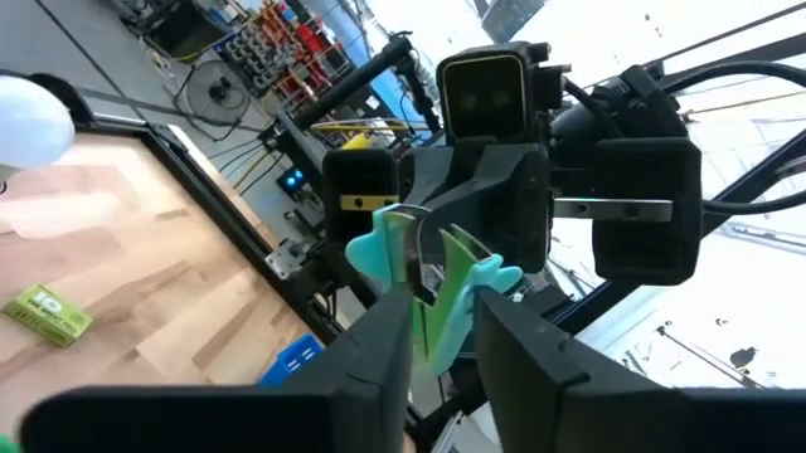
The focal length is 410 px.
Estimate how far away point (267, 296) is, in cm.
71.0
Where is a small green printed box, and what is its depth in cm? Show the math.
Pixel: (43, 312)
Opposite edges: (37, 331), (58, 297)
Apparent size = √((58 − 37)² + (331 − 297)²) = 40 px
Actual size ≈ 3.4 cm
Distance from the camera = focal length × actual size / apparent size = 410 × 3.4 / 40 = 34.9 cm
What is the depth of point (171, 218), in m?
0.635
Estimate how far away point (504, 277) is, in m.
0.126
